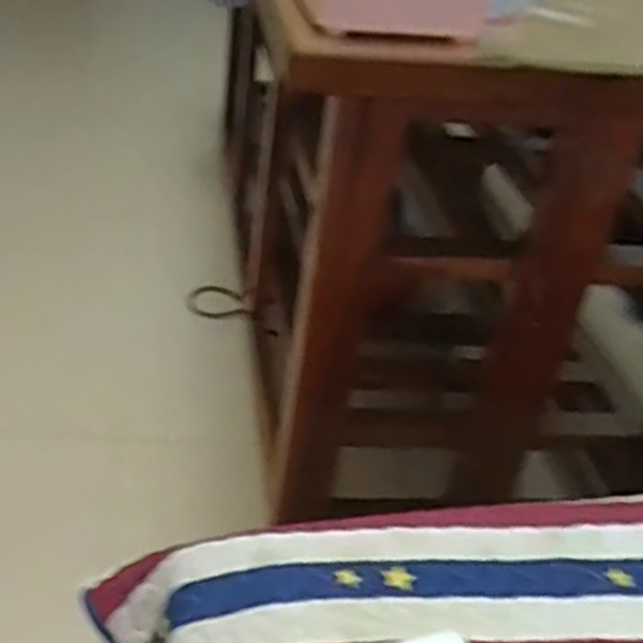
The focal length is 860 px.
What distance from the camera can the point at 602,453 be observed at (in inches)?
48.04

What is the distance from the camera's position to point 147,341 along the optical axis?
60.32 inches

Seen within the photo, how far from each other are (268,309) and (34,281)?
1.438 feet

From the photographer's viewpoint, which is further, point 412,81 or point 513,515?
point 412,81

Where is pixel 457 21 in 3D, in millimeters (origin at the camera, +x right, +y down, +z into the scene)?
(130, -289, 879)

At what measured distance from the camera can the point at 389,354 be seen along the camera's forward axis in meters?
1.306

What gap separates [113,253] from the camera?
149.5 cm

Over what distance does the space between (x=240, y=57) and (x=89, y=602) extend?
1.501m

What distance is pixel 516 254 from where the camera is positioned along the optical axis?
1009mm

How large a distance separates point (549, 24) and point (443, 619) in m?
0.698

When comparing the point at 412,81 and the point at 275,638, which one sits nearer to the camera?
the point at 275,638

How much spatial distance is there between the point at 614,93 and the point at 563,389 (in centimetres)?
54.5

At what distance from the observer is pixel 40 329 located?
1.355 m

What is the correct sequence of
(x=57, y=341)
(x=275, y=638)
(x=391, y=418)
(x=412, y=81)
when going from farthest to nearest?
(x=57, y=341) > (x=391, y=418) > (x=412, y=81) > (x=275, y=638)

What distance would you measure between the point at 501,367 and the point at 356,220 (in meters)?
0.302

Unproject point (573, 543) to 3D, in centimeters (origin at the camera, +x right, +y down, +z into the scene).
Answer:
(19.3, 17.2, 67.9)

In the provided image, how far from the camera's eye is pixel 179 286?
1.715m

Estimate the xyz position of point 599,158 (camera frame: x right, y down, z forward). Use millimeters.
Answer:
(284, -165, 936)

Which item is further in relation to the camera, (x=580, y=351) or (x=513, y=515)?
(x=580, y=351)

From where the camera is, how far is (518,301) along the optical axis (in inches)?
40.83

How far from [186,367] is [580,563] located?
3.427 ft

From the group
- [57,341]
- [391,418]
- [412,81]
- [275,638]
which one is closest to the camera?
[275,638]

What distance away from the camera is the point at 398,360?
1.311 metres
